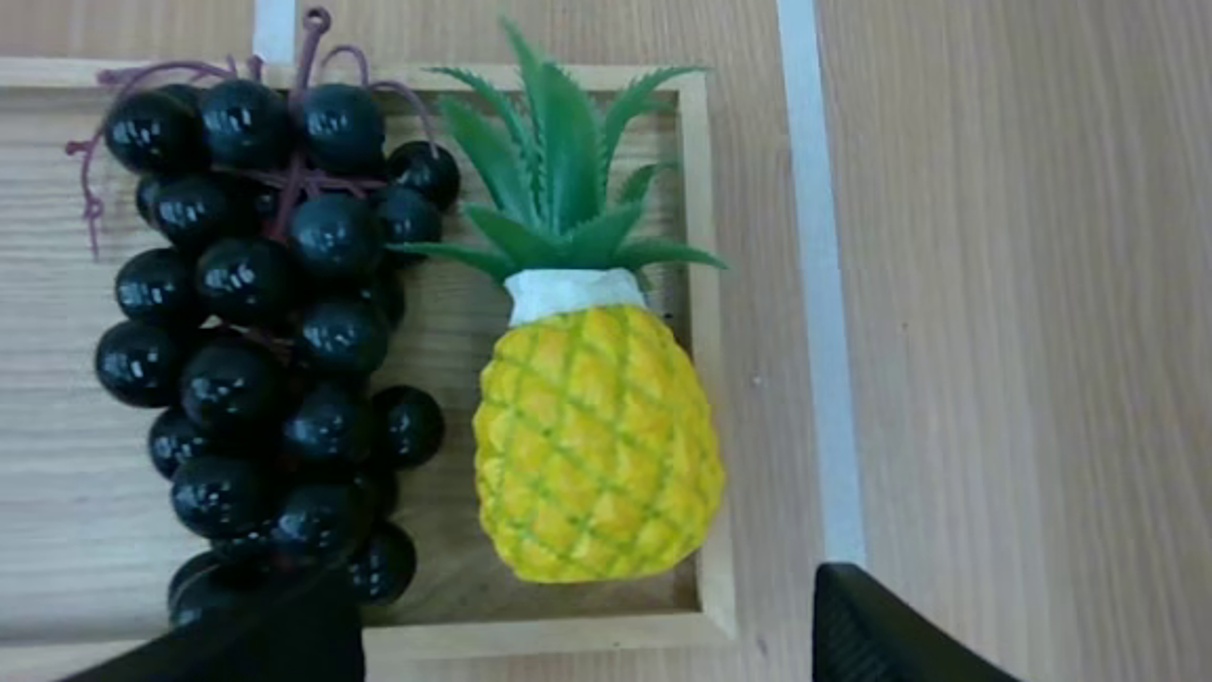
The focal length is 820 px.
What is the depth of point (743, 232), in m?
0.251
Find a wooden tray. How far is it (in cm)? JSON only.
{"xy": [91, 539], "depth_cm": 21.2}
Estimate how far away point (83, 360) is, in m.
0.219
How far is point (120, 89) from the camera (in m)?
0.220
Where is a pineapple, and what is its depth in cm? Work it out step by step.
Position in the image: (600, 476)
Edge pixels: (530, 48), (615, 577)
Span in the image = √((615 - 530)² + (577 - 48)²) = 536 px
Physical span ≈ 12.1 cm
Depth = focal length × physical span / span in the image = 820 × 12.1 / 536 = 18.5 cm
